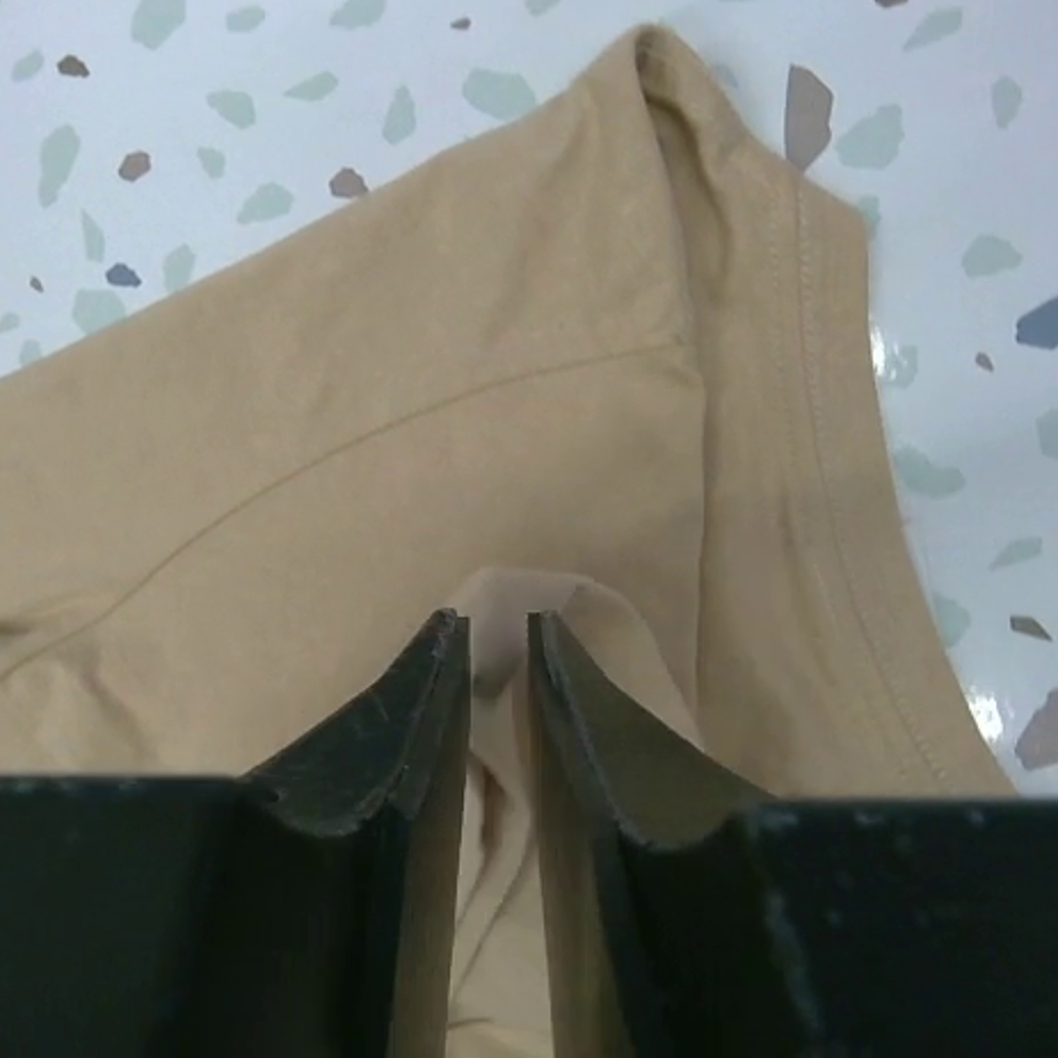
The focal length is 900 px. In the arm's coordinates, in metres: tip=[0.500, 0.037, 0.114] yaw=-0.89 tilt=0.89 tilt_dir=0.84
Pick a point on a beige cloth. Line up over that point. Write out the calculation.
Beige cloth: pixel (567, 359)
Spot straight below the gripper: (564, 592)
Gap right in the picture ≈ 0.001 m
Gap up in the picture ≈ 0.062 m
Picture right, in the arm's axes = (cos(yaw), sin(yaw)) = (cos(-0.89), sin(-0.89)) = (0.629, -0.777)
Picture up, in the arm's axes = (-sin(yaw), cos(yaw)) = (0.777, 0.629)
Move = gap right * picture right + gap up * picture up = 0.001 * (0.629, -0.777) + 0.062 * (0.777, 0.629) = (0.049, 0.038) m
Target = tip + move = (0.500, 0.037) + (0.049, 0.038) = (0.549, 0.075) m
Length of the move = sqrt(0.049^2 + 0.038^2) = 0.062 m
Lined up before moving (within 0.02 m)? 0.062 >= 0.02, so no
